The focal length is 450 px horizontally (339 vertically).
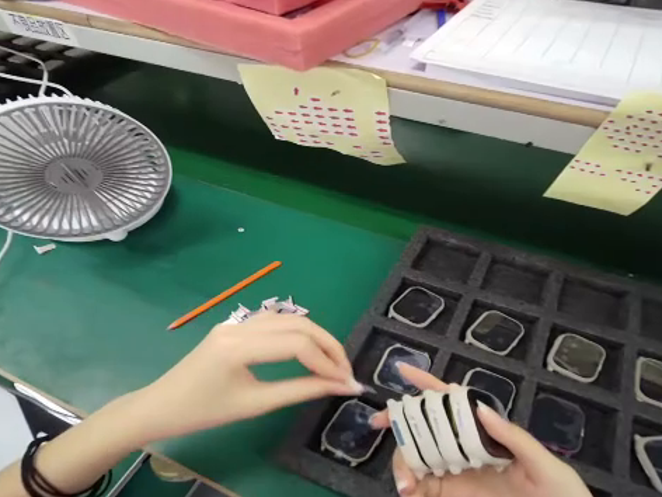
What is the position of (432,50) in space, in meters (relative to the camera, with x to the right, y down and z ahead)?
(0.075, -0.196, 0.326)

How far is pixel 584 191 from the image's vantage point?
0.341m

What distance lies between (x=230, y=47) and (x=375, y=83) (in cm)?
11.9

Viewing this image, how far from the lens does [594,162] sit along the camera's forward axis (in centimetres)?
32.2

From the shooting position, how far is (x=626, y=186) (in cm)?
32.7

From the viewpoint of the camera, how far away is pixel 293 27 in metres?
0.293

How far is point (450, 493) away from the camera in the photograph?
26.3 centimetres

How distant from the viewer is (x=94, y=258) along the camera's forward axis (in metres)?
0.490

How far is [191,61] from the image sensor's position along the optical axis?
386 millimetres

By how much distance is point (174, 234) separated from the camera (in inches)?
20.34

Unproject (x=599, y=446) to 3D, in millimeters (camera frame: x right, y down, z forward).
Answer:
(194, 189, 339)

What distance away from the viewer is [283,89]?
1.242ft

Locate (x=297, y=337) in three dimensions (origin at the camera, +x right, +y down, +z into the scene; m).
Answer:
(-0.019, 0.066, 0.255)
